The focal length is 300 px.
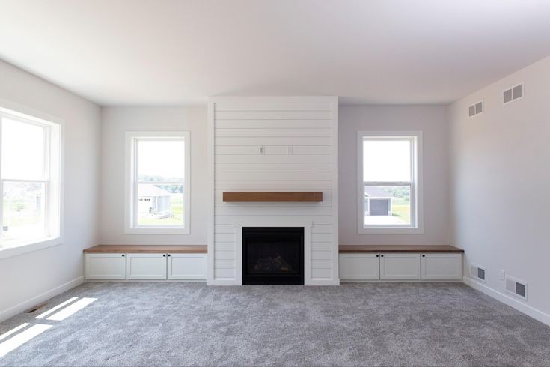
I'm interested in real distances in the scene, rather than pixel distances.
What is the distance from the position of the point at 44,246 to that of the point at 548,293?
5543mm

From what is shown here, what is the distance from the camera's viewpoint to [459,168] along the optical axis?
4.39 metres

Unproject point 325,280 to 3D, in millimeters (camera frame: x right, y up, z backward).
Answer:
(713, -1358, -4172)

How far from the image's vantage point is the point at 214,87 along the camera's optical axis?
384cm

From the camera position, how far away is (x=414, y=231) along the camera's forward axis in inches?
185

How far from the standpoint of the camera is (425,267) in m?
4.31

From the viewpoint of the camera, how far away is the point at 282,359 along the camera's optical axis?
7.74 feet

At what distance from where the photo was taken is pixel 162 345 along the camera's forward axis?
2.56 m

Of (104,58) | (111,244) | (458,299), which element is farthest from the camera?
(111,244)

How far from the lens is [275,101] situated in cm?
423

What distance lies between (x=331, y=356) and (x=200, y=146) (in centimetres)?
350

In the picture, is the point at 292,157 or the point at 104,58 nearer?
the point at 104,58

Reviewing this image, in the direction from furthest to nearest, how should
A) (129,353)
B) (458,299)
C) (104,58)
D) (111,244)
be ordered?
(111,244), (458,299), (104,58), (129,353)

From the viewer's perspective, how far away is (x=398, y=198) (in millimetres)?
4812

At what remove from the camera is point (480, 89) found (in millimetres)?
3930

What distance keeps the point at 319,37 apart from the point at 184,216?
134 inches

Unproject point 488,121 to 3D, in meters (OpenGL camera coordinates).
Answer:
(2.73, 0.79, -3.81)

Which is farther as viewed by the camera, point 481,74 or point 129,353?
point 481,74

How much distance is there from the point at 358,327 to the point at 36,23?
3817mm

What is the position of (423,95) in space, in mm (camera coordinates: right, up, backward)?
(2086, 1238, -4191)

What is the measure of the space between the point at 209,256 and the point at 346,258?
1974 millimetres

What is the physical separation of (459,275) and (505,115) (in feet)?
7.47
